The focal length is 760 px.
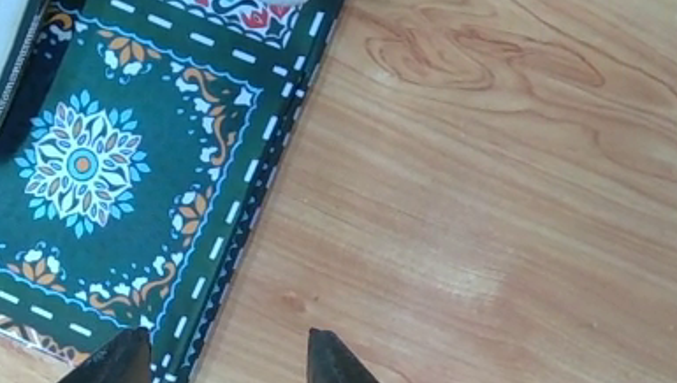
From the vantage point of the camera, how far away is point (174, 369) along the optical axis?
27.2cm

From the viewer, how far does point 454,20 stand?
0.273m

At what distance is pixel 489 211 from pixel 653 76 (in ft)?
0.234

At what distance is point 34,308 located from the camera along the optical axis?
277 mm

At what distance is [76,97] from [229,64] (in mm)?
58

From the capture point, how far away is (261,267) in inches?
11.07

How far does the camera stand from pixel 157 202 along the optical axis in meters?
0.273

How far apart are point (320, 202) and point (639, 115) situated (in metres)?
0.115

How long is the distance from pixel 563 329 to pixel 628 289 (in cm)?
2.7

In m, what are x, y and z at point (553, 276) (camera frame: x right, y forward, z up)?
(0.077, 0.284, -0.031)

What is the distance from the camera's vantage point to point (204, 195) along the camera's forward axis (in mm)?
270

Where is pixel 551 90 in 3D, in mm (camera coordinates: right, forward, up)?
(73, 277, 35)

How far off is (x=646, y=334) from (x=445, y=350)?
0.072m

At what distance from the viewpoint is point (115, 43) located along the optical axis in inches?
10.60

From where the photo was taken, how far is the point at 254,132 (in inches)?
10.51

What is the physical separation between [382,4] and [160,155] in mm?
95

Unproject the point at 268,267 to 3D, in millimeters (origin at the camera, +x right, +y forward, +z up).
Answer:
(-27, 281, -29)

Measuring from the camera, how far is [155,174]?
27.2 cm
